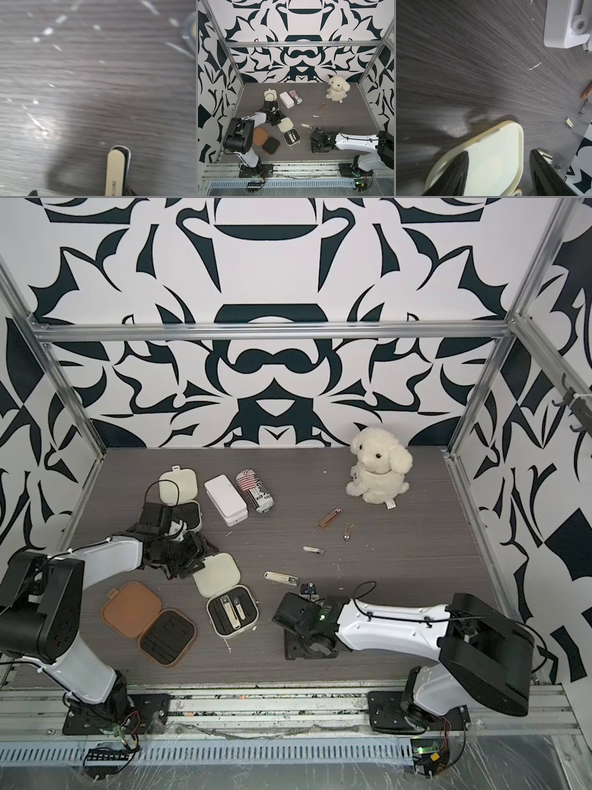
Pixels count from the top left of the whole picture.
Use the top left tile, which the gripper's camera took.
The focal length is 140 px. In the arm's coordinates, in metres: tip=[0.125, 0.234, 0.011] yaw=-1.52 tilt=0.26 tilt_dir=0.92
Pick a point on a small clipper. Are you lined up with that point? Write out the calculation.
Small clipper: pixel (115, 181)
Going straight down, the gripper lands at: (88, 190)
Gap right in the picture ≈ 0.018 m
Gap up in the picture ≈ 0.016 m
Picture right, in the arm's axes = (cos(yaw), sin(yaw)) = (cos(-1.52), sin(-1.52)) = (0.051, -0.999)
Picture up, in the arm's axes = (-sin(yaw), cos(yaw)) = (0.999, 0.051)
Move = gap right · picture right + gap up · picture up = 0.018 · (0.051, -0.999) + 0.016 · (0.999, 0.051) = (0.017, -0.017) m
New position = tip + move = (0.125, 0.234) + (0.017, -0.017) = (0.142, 0.217) m
Length of the move = √(0.017² + (-0.017)²) = 0.024 m
Lined up (within 0.02 m)? 0.024 ≥ 0.02, so no
